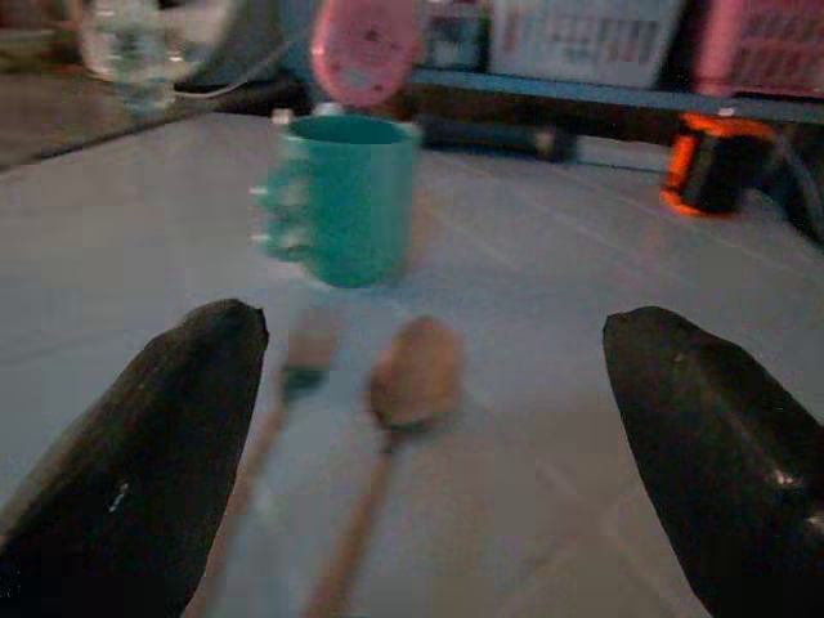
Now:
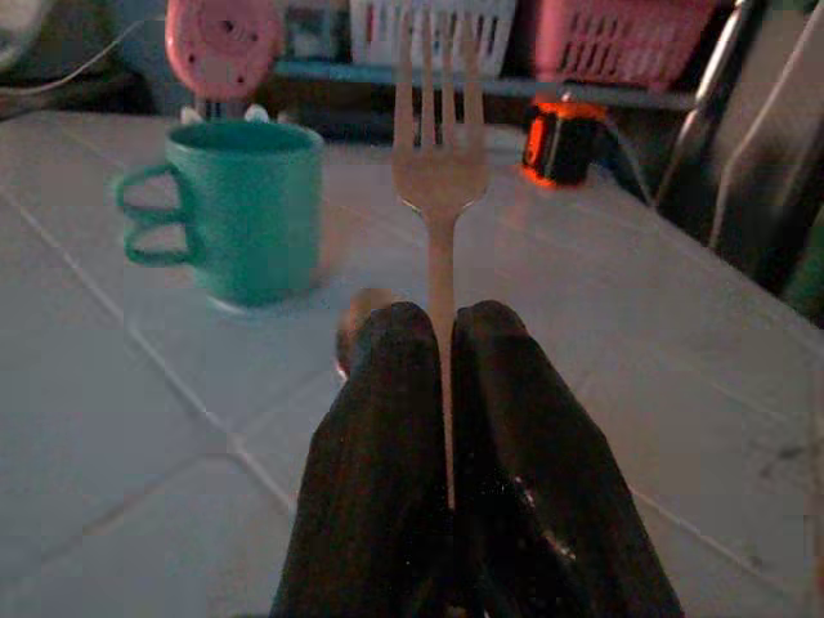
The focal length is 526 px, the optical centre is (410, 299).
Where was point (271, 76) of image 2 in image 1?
[409, 84]
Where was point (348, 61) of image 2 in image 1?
[486, 70]
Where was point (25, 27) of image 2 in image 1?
[208, 41]
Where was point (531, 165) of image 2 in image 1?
[672, 188]
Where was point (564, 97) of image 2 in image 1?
[727, 111]
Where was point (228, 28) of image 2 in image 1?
[371, 38]
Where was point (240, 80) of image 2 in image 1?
[377, 87]
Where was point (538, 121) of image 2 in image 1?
[689, 139]
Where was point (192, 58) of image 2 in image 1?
[337, 66]
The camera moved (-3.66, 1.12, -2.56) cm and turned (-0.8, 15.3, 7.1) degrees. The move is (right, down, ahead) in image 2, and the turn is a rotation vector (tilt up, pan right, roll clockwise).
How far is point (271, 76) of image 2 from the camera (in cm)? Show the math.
In image 1: (409, 84)
Lens distortion: small
Without the rotation = (409, 84) rotated by (0.8, -15.3, -7.1) degrees = (236, 76)
Disparity in x = 236 - 271 = -35 px
Pixels from centre = 236 - 410 = -174 px
Depth = (focal length · move right - pixels from centre · move ahead) / disparity = (526 · (-3.66) - (-174) · (-2.56)) / (-35) = (-1925.16 - 445.44) / (-35) = -2370.6 / (-35) = 67.7 cm
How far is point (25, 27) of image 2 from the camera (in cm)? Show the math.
In image 1: (208, 41)
Lens distortion: small
Without the rotation = (208, 41) rotated by (0.8, -15.3, -7.1) degrees = (-18, 29)
Disparity in x = -18 - 25 = -43 px
Pixels from centre = -18 - 410 = -428 px
Depth = (focal length · move right - pixels from centre · move ahead) / disparity = (526 · (-3.66) - (-428) · (-2.56)) / (-43) = (-1925.16 - 1095.68) / (-43) = -3020.84 / (-43) = 70.3 cm
